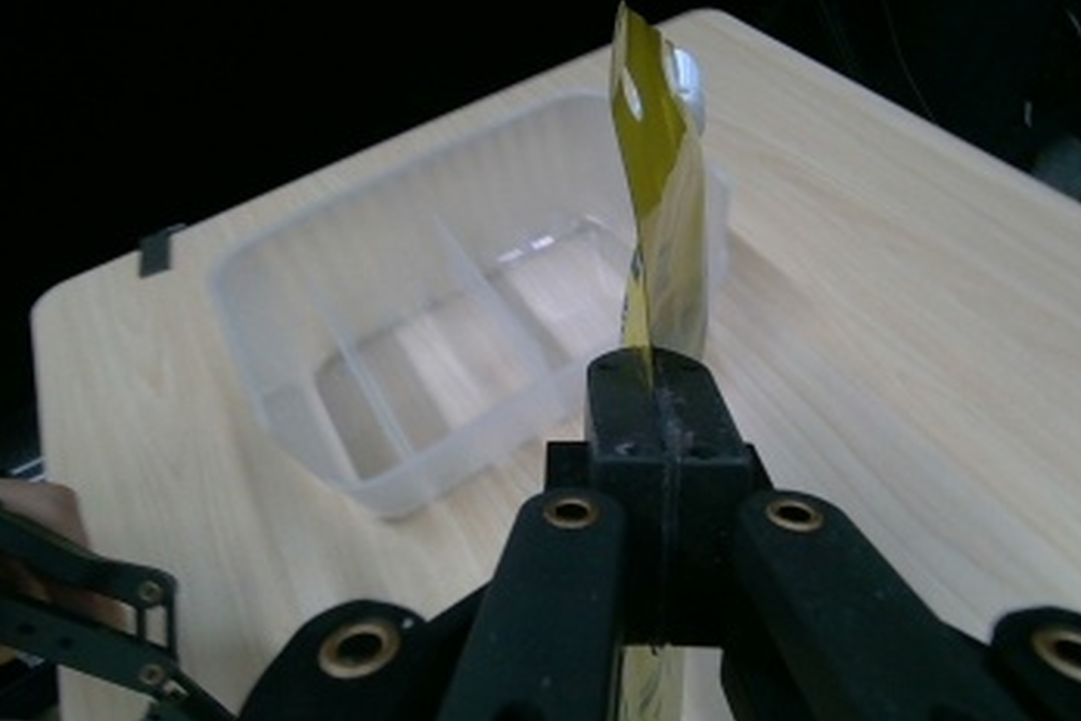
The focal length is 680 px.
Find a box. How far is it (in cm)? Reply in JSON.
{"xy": [417, 306], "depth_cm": 41.8}
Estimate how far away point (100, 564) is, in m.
0.200
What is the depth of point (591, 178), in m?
0.428
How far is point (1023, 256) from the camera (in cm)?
39.0
